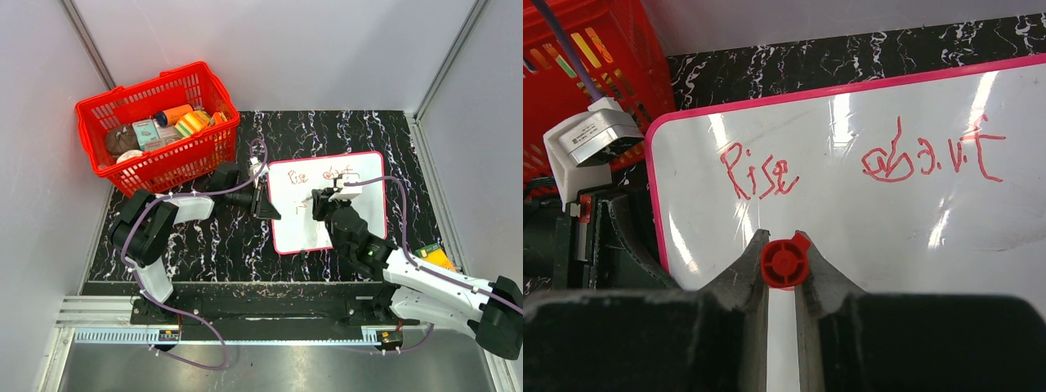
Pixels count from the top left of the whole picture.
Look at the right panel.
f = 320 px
Question: Quick check: width of the red-capped marker near (784, 264) in inches? Leave out the unit.
Answer: 0.6

